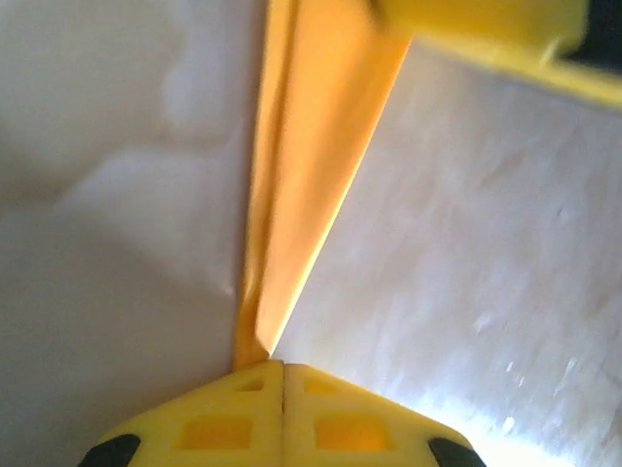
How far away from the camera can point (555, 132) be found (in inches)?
5.80

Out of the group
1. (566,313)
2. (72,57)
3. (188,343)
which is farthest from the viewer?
(566,313)

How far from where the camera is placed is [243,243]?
0.083m

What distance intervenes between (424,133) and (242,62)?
5.0 cm

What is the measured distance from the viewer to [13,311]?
0.062m

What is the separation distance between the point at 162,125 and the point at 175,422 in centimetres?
4.4

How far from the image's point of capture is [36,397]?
0.217ft

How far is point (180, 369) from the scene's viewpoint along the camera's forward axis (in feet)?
0.265

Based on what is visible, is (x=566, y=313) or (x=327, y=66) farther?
(x=566, y=313)

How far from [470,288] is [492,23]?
8.4cm

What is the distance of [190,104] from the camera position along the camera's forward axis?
0.233 feet

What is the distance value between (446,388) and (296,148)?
0.301 feet

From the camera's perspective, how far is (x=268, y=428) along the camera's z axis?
67 millimetres

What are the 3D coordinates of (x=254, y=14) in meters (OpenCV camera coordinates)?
(-0.009, -0.036, 0.074)

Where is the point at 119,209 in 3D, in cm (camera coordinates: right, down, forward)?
(-2.9, -0.4, 6.8)

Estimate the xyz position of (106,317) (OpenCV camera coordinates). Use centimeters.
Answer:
(-3.2, 1.3, 7.0)

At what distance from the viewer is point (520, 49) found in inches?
2.64

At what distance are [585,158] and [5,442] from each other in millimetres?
181

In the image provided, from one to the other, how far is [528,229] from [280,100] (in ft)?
0.341

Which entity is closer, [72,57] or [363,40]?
[72,57]

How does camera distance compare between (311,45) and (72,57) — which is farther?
(311,45)

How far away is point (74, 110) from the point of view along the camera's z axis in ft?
0.199

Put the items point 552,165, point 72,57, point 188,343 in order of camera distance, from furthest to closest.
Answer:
point 552,165
point 188,343
point 72,57
